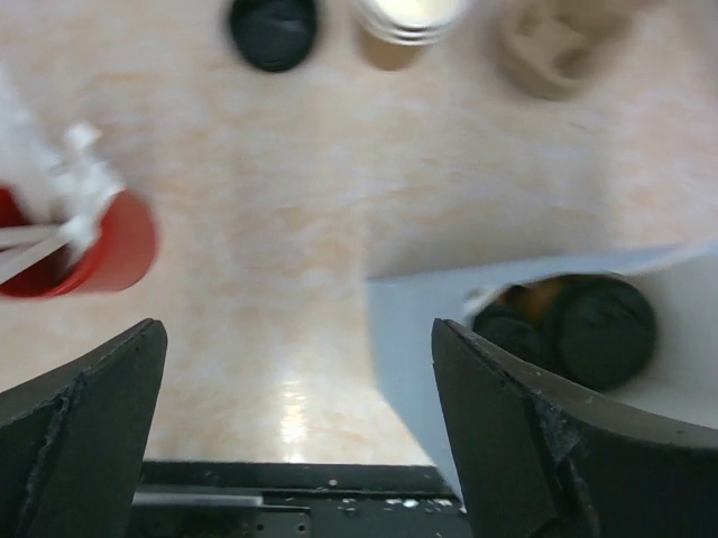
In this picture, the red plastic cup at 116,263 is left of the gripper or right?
left
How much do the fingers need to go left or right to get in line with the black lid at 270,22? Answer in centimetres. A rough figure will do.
left by 3 cm
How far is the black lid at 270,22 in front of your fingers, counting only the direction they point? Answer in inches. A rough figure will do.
16 in
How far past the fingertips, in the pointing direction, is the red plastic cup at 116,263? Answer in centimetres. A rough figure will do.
16 cm
